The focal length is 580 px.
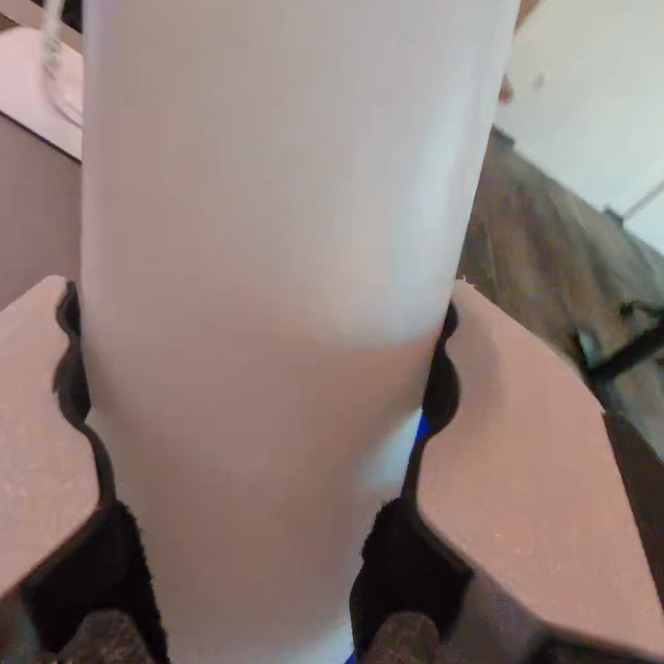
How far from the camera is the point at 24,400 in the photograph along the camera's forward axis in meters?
0.084

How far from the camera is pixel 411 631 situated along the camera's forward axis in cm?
6.2

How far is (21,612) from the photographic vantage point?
0.061 metres

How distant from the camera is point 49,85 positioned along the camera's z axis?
1.659 ft

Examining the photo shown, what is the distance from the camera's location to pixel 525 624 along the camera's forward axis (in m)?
0.066

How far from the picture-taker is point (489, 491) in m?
0.080

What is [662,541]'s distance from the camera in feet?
0.251

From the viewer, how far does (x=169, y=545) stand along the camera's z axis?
11.0 cm

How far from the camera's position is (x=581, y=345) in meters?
2.763
